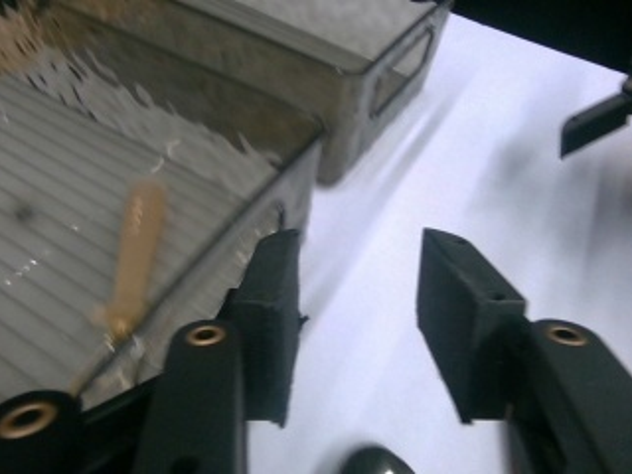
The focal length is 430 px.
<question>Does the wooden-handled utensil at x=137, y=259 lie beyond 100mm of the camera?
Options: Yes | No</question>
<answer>Yes</answer>
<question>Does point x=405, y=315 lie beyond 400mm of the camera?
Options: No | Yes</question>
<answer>No</answer>
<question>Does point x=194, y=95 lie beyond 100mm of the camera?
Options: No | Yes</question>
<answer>Yes</answer>
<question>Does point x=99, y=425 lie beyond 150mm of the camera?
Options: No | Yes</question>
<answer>No</answer>
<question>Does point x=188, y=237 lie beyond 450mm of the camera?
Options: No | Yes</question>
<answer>No</answer>
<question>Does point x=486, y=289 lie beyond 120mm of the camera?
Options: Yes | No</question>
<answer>No</answer>
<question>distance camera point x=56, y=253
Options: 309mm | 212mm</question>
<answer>212mm</answer>
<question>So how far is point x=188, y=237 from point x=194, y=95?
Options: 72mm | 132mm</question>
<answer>72mm</answer>
